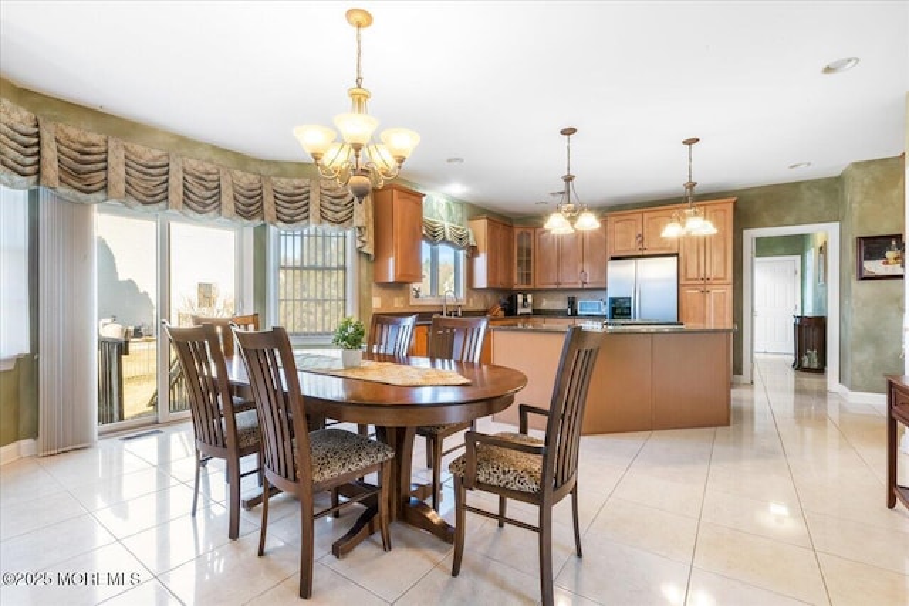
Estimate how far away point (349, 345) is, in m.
2.391
